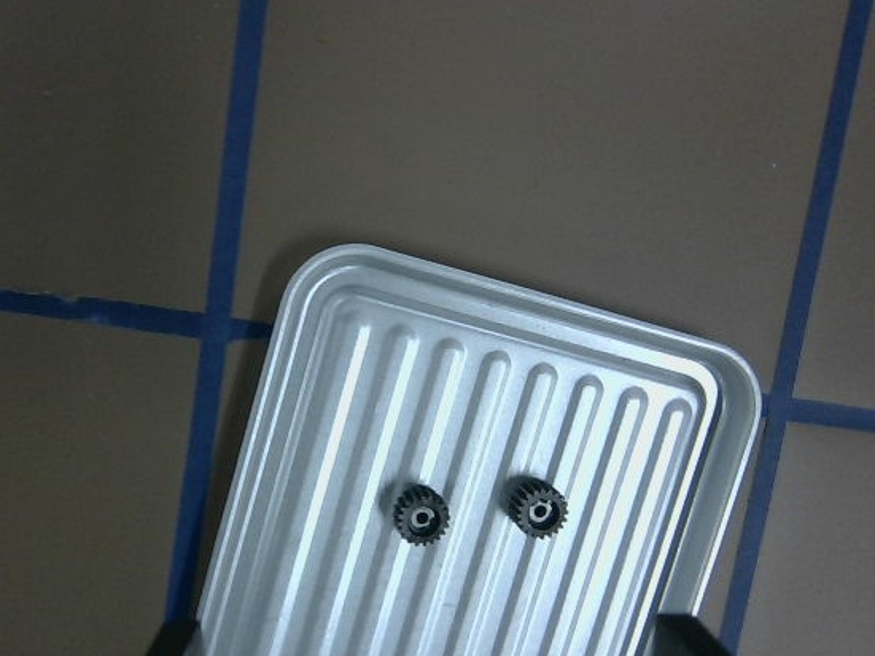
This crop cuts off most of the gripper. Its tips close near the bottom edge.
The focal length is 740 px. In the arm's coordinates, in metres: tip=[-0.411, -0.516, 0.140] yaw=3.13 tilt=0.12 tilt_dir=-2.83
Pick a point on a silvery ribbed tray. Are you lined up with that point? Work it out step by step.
Silvery ribbed tray: pixel (455, 382)
Going straight down, the gripper lands at: (360, 486)
Offset right in the image ≈ 0.040 m
Offset up in the image ≈ 0.041 m
Image right, in the arm's axes = (cos(yaw), sin(yaw)) = (cos(3.13), sin(3.13)) = (-1.000, 0.012)
Image up, in the arm's axes = (-sin(yaw), cos(yaw)) = (-0.012, -1.000)
Move = offset right × image right + offset up × image up = 0.040 × (-1.000, 0.012) + 0.041 × (-0.012, -1.000) = (-0.040, -0.041) m
Goal = tip + move = (-0.411, -0.516) + (-0.040, -0.041) = (-0.451, -0.557) m
Distance to move = √((-0.040)² + (-0.041)²) = 0.057 m
Lined up (within 0.02 m)? 0.057 ≥ 0.02, so no
